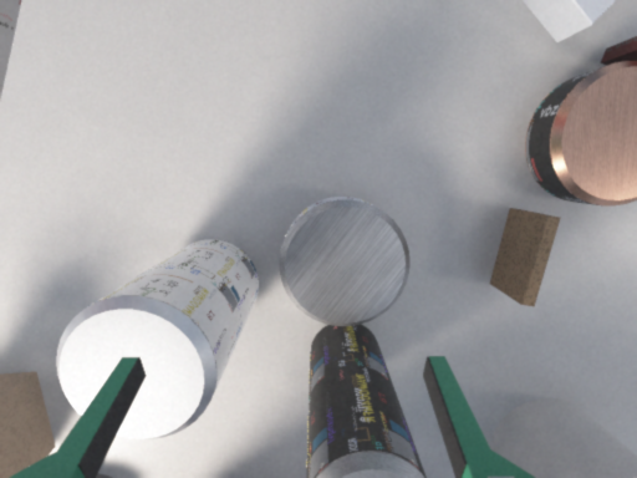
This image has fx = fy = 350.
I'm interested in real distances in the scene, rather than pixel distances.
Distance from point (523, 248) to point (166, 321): 21.6 cm
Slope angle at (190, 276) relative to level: 90 deg
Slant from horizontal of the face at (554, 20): 90 deg
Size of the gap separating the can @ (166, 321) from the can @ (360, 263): 2.0 cm
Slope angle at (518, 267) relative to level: 90 deg
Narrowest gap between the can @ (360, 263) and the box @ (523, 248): 7.1 cm
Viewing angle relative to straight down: 11 deg
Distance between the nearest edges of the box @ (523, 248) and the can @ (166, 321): 17.1 cm
